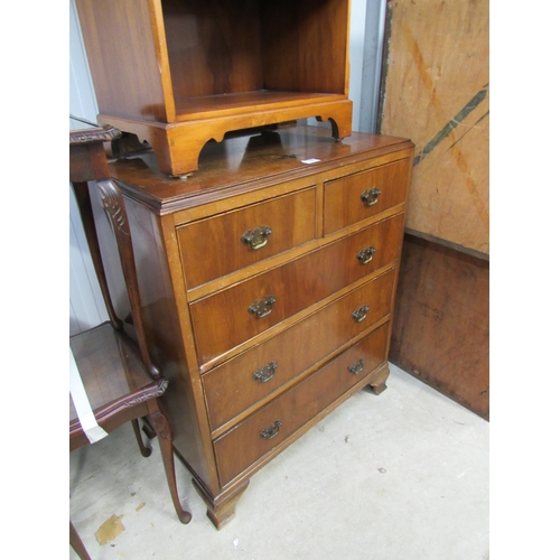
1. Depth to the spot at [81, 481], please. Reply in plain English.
I'd say 1.81 m.
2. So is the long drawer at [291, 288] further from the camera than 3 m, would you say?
nope
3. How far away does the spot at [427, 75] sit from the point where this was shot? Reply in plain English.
The depth is 1.67 m.
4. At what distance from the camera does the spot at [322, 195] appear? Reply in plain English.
The camera is 1.45 m from the spot at [322, 195].
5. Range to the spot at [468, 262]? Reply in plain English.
The camera is 1.83 m from the spot at [468, 262].
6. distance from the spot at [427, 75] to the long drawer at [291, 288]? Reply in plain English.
I'd say 0.77 m.
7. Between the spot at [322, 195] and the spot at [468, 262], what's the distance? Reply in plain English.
About 0.66 m apart.
